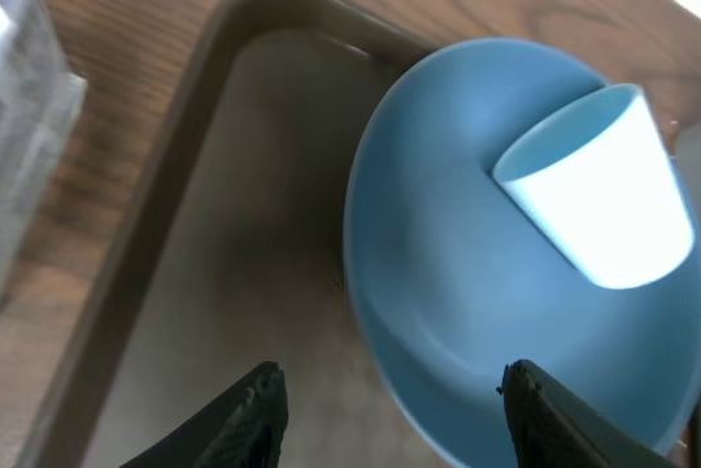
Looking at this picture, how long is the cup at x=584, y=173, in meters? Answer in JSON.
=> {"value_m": 0.100}
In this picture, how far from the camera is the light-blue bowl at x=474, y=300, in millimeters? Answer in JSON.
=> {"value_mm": 221}
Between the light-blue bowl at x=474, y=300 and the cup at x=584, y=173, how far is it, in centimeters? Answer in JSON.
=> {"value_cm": 8.2}
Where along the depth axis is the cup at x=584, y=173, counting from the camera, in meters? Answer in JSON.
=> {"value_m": 0.193}
